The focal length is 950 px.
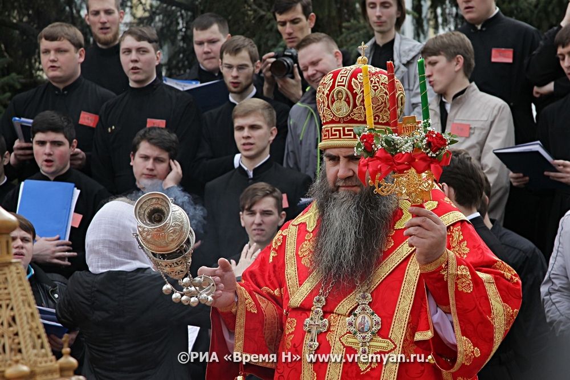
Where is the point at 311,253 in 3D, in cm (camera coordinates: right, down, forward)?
(13, 31, 472)

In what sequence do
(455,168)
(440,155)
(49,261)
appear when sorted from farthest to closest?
(49,261), (455,168), (440,155)

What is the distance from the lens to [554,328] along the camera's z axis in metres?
5.43

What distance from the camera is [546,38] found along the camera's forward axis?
727cm

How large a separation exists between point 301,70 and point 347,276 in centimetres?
385

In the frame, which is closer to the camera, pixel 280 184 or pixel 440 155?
pixel 440 155

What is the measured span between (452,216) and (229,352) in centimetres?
126

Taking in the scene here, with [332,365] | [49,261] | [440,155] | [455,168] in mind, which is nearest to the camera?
[440,155]

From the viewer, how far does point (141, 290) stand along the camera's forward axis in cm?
528

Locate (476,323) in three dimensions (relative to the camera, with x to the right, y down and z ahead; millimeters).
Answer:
(831, 580, 4121)

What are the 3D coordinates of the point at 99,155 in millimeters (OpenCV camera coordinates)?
(-1538, -283, 7887)

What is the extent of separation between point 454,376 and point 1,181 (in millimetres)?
4863

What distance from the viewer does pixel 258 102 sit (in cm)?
730

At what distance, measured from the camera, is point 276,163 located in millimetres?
7254

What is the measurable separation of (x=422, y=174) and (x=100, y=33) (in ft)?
18.7

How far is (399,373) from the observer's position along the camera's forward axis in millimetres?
4309

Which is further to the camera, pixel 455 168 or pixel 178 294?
pixel 455 168

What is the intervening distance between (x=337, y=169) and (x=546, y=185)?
257 centimetres

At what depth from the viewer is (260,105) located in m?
7.29

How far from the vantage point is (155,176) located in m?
6.99

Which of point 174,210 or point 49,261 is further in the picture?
point 49,261

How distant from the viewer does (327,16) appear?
9.84 meters

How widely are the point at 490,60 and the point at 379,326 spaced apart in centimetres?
391
